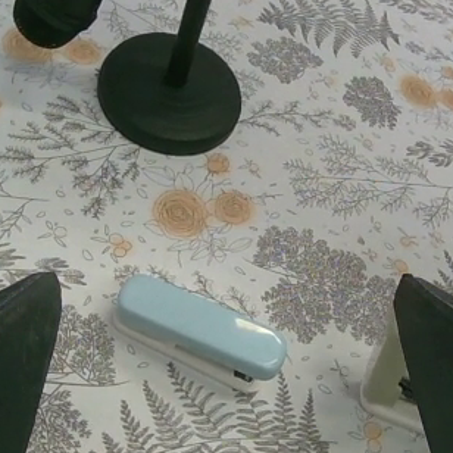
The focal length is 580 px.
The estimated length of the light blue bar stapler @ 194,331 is 102 millimetres.
